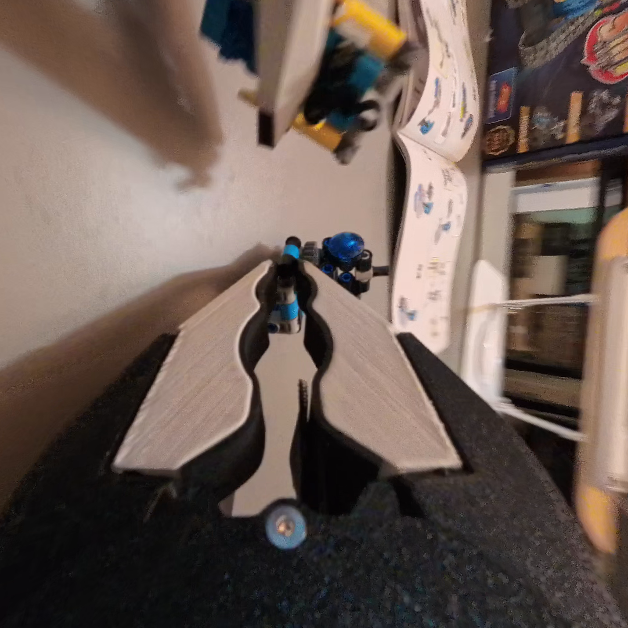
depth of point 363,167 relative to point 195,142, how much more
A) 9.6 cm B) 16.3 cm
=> A
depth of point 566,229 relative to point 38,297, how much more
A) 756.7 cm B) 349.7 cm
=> B
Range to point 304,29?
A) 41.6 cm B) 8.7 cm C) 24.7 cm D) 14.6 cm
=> B
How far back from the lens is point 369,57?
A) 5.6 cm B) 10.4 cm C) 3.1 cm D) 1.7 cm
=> B
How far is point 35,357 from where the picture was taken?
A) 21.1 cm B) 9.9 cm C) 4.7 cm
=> B
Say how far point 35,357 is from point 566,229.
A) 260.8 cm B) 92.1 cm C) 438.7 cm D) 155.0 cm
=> C
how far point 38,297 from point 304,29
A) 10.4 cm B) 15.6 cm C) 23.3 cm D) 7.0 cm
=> A
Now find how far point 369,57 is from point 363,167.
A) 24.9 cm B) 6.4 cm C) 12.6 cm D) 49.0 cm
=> C
